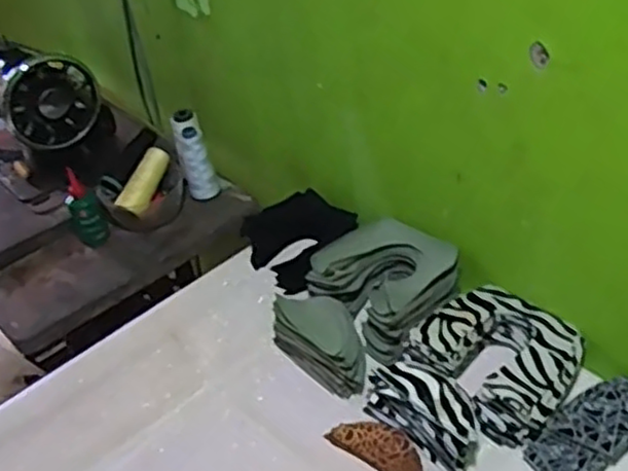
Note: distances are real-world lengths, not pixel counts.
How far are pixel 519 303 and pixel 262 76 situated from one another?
1.679 feet

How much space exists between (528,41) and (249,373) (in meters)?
0.470

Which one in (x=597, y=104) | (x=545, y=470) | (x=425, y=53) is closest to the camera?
(x=597, y=104)

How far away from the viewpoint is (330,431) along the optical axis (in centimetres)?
74.3

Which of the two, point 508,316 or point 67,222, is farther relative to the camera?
point 67,222

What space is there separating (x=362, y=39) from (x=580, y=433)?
1.584 feet

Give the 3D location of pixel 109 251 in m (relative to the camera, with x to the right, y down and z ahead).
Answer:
(-0.298, 0.023, 1.061)

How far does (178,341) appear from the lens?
2.903 feet

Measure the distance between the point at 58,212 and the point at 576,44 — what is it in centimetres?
80.4

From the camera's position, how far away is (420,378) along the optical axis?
0.705m

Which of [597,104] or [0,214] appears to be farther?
[0,214]

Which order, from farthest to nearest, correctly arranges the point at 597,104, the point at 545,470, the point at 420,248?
the point at 420,248 → the point at 545,470 → the point at 597,104

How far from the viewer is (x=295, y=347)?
2.645ft

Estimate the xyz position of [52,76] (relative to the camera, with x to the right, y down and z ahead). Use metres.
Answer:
(-0.380, -0.231, 1.065)

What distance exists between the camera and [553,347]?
0.739 meters

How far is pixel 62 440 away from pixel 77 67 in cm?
55.6

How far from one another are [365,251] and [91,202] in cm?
41.1

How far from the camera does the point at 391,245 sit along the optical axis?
2.903 ft

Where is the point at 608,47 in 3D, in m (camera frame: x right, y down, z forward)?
(0.237, -0.151, 0.572)

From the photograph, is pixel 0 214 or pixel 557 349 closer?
pixel 557 349

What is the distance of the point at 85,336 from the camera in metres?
0.973

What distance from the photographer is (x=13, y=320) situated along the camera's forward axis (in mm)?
974

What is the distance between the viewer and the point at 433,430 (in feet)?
2.257
